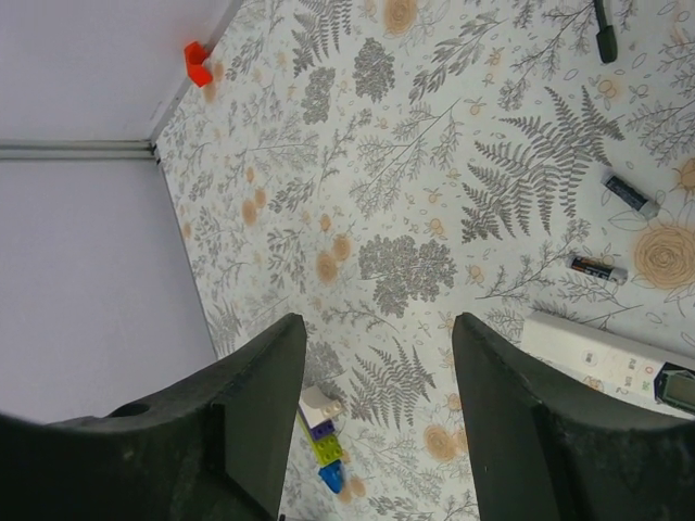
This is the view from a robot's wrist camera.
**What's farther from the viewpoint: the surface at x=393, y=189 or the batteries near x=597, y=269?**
the surface at x=393, y=189

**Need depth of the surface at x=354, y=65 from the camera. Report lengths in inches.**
19.3 inches

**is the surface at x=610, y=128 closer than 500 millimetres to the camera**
yes

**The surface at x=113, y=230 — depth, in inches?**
36.0 inches

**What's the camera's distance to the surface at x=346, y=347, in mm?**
571 millimetres

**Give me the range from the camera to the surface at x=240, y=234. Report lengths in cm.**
72.0 centimetres

